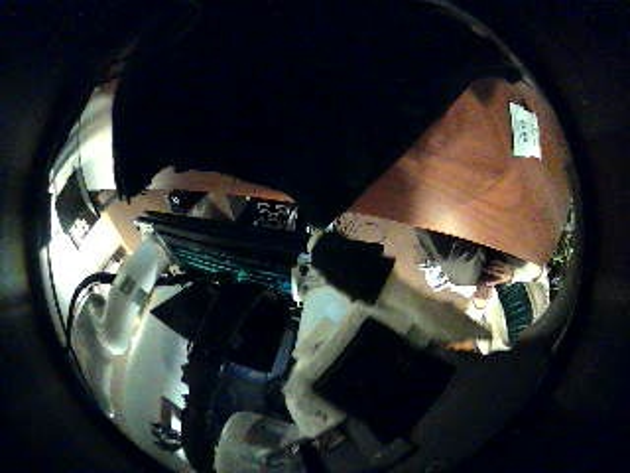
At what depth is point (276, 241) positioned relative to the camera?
0.720ft

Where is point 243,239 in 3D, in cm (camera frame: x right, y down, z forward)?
(-10.4, 1.1, 22.0)

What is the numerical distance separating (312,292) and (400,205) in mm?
187

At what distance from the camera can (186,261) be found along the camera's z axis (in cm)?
30.8

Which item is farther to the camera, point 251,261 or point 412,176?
point 251,261

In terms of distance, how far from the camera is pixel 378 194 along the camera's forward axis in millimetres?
78

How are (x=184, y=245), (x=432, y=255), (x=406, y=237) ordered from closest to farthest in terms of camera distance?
(x=184, y=245)
(x=432, y=255)
(x=406, y=237)

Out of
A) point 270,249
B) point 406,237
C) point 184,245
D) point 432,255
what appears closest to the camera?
point 270,249

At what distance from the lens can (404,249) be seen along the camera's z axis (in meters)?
1.12

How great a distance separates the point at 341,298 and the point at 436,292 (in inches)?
86.38

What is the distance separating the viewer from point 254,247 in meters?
0.22

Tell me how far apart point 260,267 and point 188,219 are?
0.18m

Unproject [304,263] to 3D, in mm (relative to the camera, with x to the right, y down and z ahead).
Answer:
(-8, 44, 210)

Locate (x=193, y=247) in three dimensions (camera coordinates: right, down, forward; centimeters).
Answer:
(-23.4, 3.0, 25.2)

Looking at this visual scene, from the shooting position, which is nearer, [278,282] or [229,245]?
[229,245]

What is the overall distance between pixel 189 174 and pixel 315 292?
0.694 feet

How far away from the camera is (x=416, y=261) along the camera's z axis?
3.890 ft

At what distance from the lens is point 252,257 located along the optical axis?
0.23 meters

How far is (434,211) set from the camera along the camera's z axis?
7.7 centimetres

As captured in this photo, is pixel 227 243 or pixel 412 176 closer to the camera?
pixel 412 176

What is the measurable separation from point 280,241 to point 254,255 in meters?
0.05

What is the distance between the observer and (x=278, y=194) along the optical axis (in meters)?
0.09
